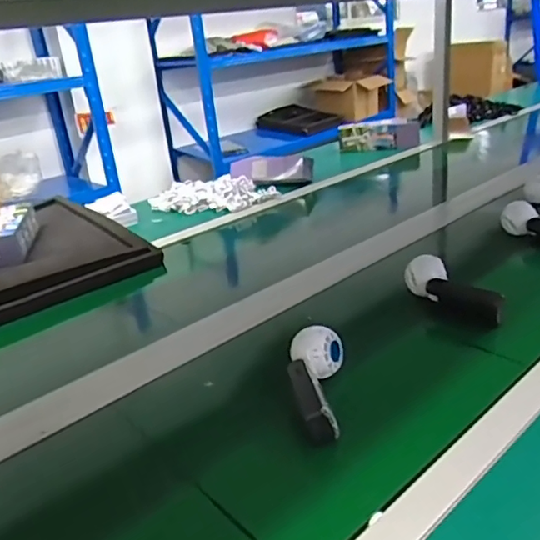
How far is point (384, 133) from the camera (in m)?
1.868
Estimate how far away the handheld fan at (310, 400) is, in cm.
64.7
